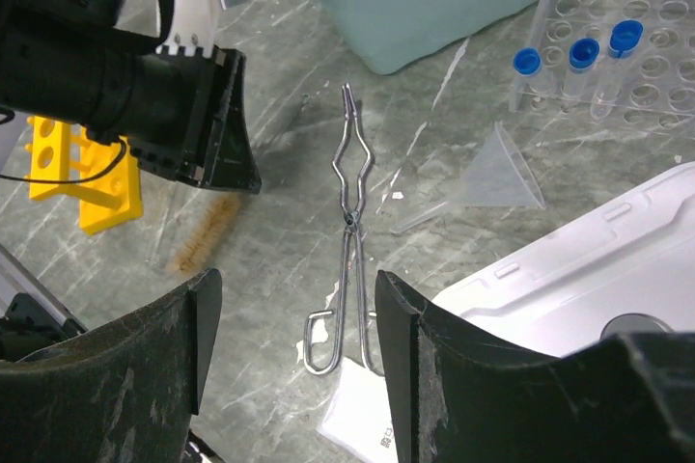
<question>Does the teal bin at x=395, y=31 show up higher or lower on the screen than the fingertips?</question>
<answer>higher</answer>
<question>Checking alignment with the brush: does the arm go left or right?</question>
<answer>left</answer>
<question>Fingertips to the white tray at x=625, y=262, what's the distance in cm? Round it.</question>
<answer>22</answer>
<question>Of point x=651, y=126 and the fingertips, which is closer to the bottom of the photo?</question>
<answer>the fingertips</answer>
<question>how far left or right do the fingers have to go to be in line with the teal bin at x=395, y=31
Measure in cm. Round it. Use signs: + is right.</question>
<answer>+6</answer>
